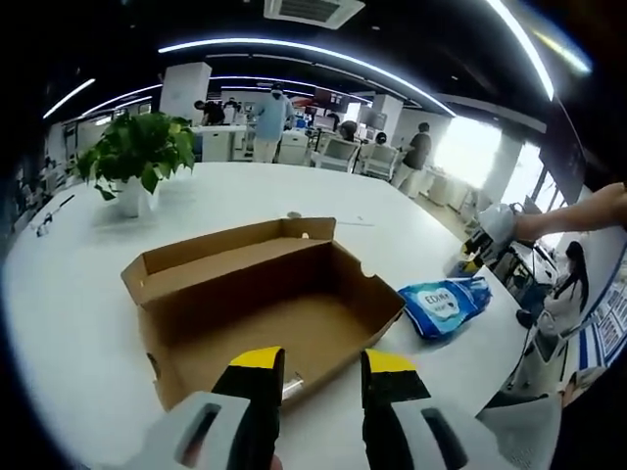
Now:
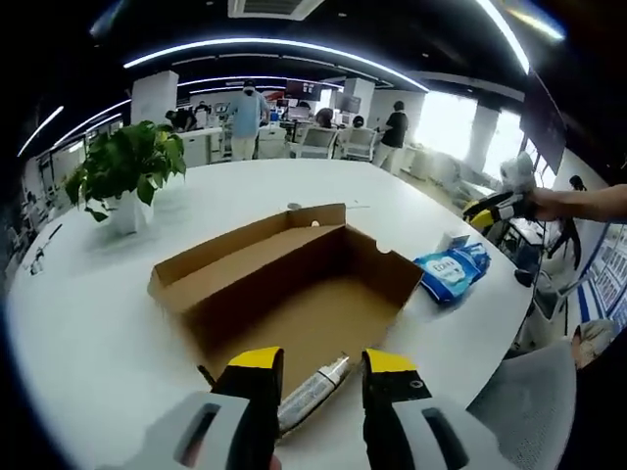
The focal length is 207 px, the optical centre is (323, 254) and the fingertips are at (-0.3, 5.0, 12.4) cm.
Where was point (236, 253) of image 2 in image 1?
[224, 252]
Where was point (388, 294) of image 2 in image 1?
[367, 320]
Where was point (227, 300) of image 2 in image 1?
[195, 299]
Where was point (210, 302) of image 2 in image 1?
[177, 298]
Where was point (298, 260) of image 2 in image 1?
[278, 271]
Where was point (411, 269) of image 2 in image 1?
[394, 298]
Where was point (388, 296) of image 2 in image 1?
[366, 322]
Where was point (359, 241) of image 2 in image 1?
[344, 260]
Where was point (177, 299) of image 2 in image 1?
[151, 288]
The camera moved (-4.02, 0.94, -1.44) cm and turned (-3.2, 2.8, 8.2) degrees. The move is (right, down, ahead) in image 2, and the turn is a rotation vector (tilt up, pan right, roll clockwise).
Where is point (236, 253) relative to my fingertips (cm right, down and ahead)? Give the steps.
Same point in image 1: (224, 252)
Lens distortion: too large to triangulate
Depth ~ 34.1 cm
Right of the camera ~ -15.2 cm
Down from the camera ~ -0.3 cm
From the fingertips = (right, down, depth) - fingertips = (-15.2, -0.3, 34.1) - (-0.3, 5.0, 12.4) = (-14.9, -5.3, 21.7) cm
Between the fingers? no
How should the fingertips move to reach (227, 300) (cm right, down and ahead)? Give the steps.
Same point in image 1: (195, 299)
Lens distortion: too large to triangulate
Depth ~ 21.6 cm
Right of the camera ~ -11.0 cm
Down from the camera ~ 5.2 cm
From the fingertips = (right, down, depth) - fingertips = (-11.0, 5.2, 21.6) - (-0.3, 5.0, 12.4) = (-10.7, 0.2, 9.2) cm
Between the fingers? no
